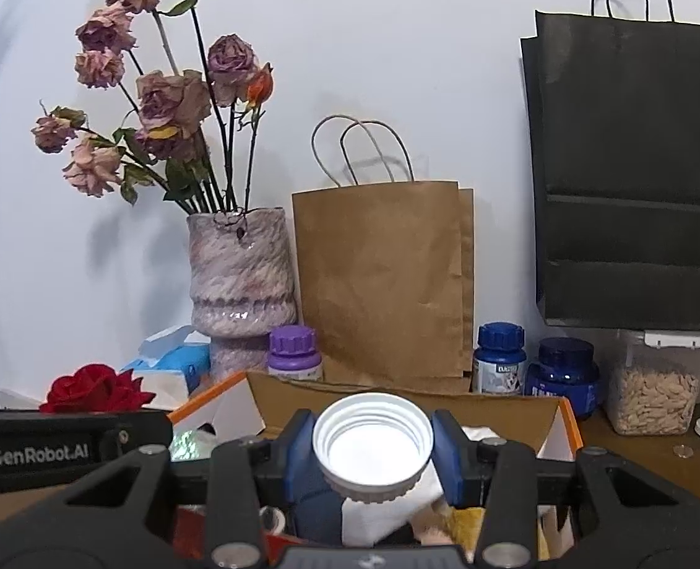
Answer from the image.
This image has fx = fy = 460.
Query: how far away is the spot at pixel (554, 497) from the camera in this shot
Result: Close to 3.3 inches.
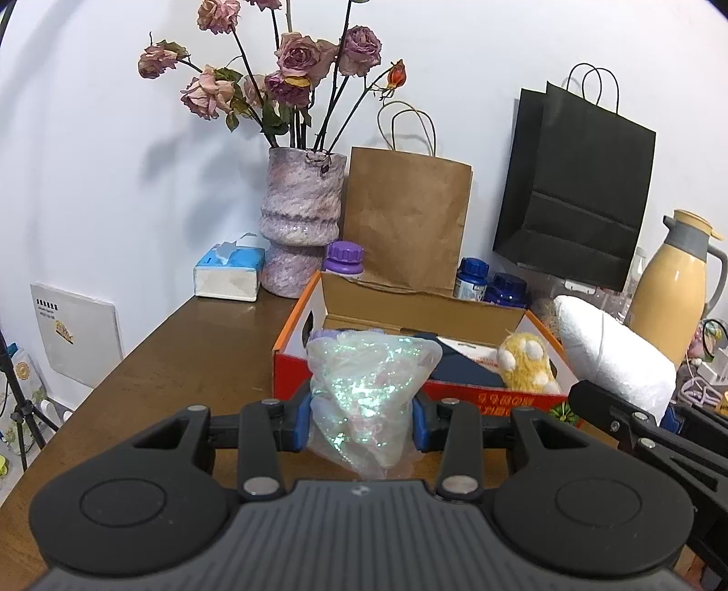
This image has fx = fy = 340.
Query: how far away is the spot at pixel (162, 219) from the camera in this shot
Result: Close to 24.3 inches.
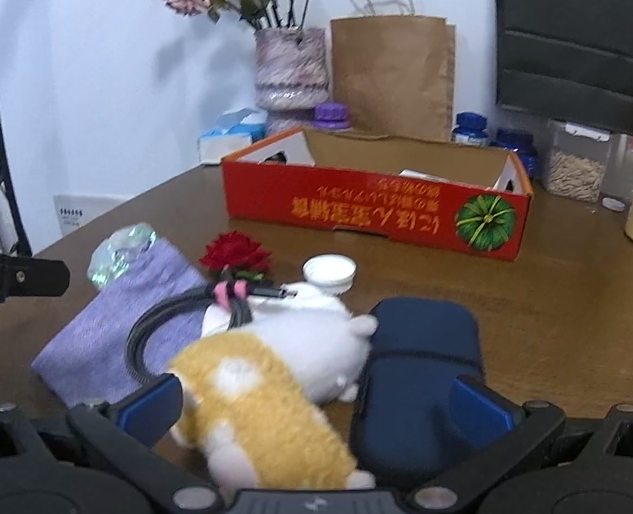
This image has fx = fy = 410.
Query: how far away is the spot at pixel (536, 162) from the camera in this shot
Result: Close to 23.9 inches.
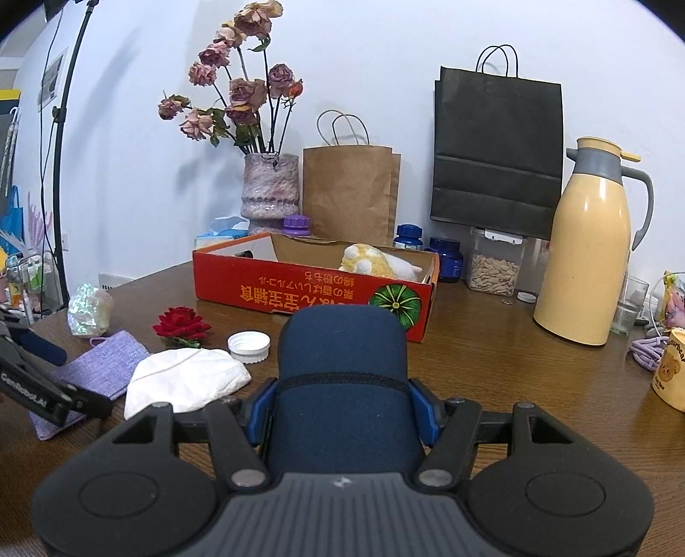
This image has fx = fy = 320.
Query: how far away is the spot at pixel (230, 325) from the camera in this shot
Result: Close to 14.2 inches.
